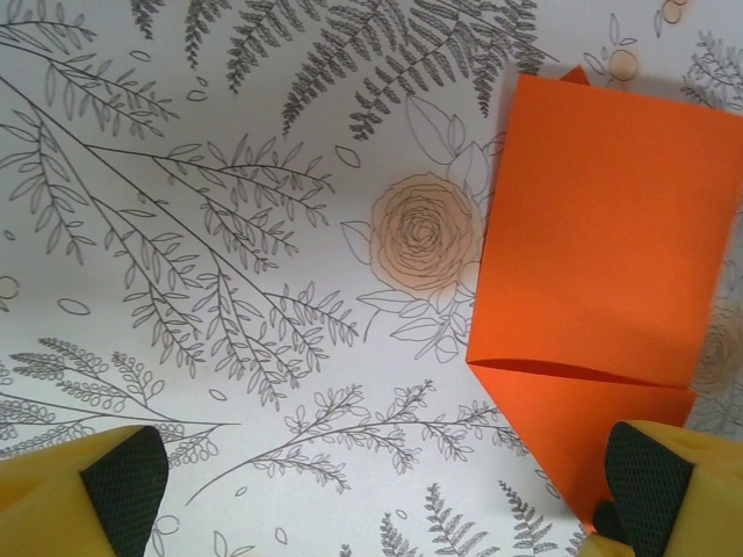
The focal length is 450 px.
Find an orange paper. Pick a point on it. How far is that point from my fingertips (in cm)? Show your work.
Where the fingertips would meet: pixel (384, 444), depth ≈ 9.4 cm
Orange paper: pixel (615, 202), depth ≈ 16.3 cm
Ahead = object depth - fingertip depth = 16.3 - 9.4 = 6.9 cm
Right of the fingertips ≈ 8.5 cm
Down from the fingertips ≈ -6.2 cm
Distance = √(ahead² + right² + down²) = √(6.9² + 8.5² + (-6.2)²) = 12.6 cm
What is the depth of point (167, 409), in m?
0.136
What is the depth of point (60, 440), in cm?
12.9
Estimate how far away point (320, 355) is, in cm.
14.8
